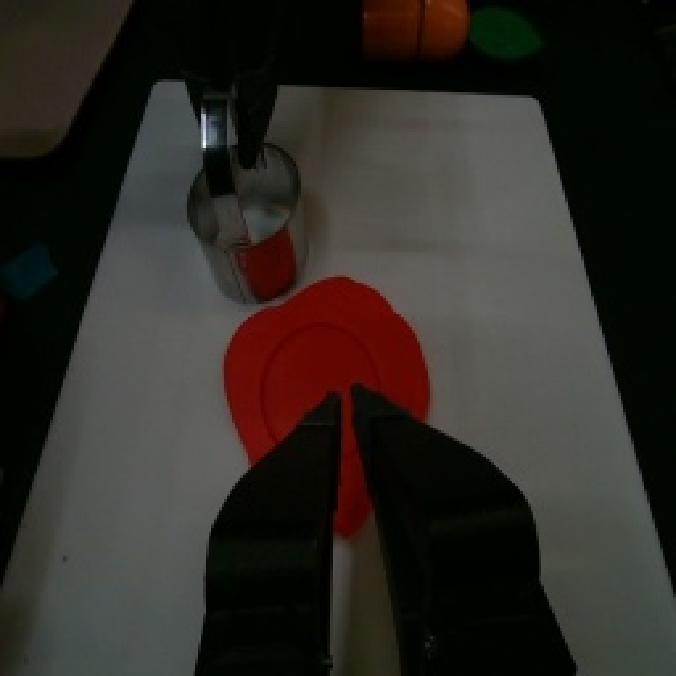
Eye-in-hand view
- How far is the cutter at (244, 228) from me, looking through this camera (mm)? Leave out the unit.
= 186
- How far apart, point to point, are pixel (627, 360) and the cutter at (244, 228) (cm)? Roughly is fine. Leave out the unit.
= 19
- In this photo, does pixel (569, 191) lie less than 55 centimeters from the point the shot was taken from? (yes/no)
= yes
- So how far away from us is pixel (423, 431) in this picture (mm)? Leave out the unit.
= 104
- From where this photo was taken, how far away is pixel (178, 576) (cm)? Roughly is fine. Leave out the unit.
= 17
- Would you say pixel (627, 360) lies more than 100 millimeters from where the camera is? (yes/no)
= yes
